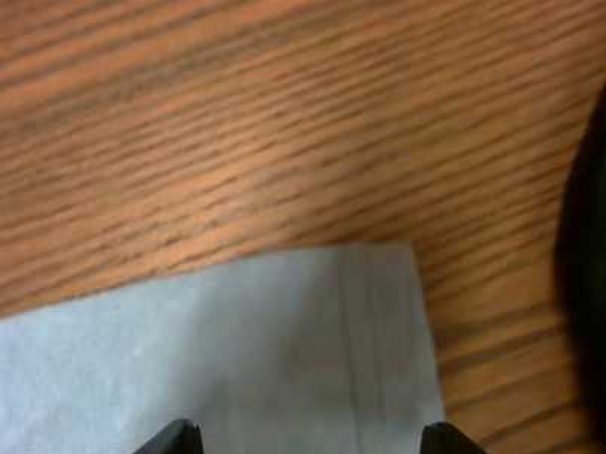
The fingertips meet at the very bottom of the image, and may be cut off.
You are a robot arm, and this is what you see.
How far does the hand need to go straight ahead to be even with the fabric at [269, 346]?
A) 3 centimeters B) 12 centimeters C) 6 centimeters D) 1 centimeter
A
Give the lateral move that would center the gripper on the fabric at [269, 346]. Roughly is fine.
Left: 1 centimeter
